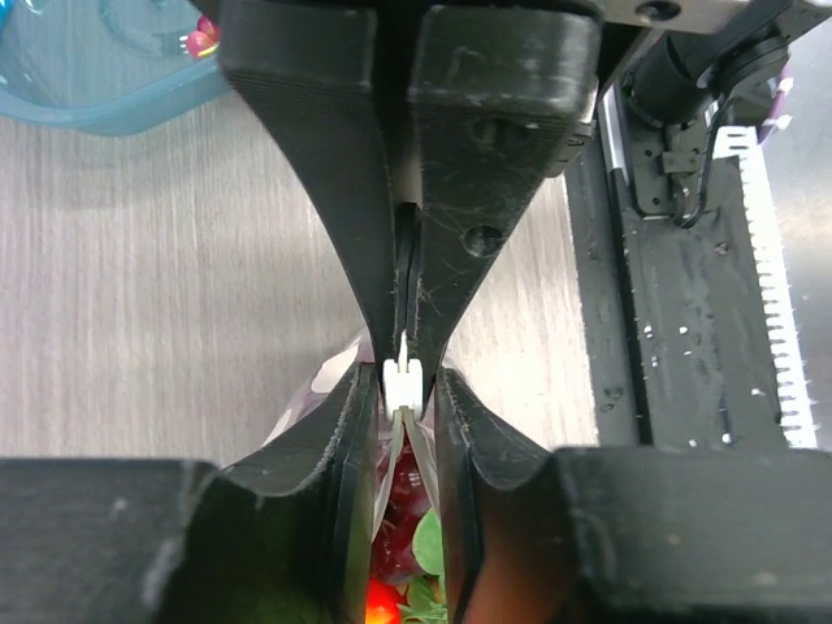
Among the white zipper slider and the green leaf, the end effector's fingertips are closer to the white zipper slider.
